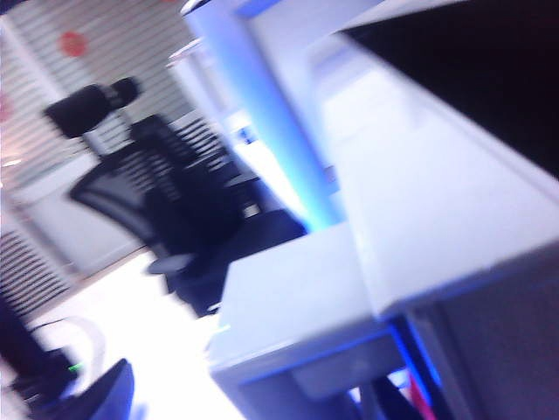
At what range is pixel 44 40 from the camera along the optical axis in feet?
7.650

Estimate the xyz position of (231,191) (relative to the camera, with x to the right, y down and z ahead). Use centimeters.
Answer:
(-22.6, -7.3, 167.0)

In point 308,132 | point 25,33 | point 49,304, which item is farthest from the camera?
point 49,304

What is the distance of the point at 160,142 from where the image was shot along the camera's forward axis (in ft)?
5.400

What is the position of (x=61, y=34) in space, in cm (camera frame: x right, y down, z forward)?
(-131.0, -102.1, 234.0)

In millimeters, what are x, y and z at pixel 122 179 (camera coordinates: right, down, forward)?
(-594, -105, 1464)

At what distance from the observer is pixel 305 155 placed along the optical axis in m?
0.566

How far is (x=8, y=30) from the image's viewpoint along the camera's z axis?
229.9 cm

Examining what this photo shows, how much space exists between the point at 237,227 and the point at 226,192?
161mm

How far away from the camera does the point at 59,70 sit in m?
2.404

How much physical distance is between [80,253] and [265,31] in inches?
118.46

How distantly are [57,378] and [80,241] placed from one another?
108.58 inches

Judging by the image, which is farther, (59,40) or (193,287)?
(59,40)

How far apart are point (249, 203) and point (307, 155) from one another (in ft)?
3.834

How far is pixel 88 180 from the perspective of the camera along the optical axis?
4.551ft

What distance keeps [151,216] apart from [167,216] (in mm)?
62

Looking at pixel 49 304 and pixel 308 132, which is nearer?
pixel 308 132

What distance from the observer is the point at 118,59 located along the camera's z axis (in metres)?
2.453

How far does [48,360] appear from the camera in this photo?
53.6 centimetres

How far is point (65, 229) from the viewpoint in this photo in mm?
2947

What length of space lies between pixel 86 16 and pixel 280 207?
175.4 cm

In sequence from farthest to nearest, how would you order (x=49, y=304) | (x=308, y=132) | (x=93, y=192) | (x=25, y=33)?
(x=49, y=304) > (x=25, y=33) > (x=93, y=192) > (x=308, y=132)
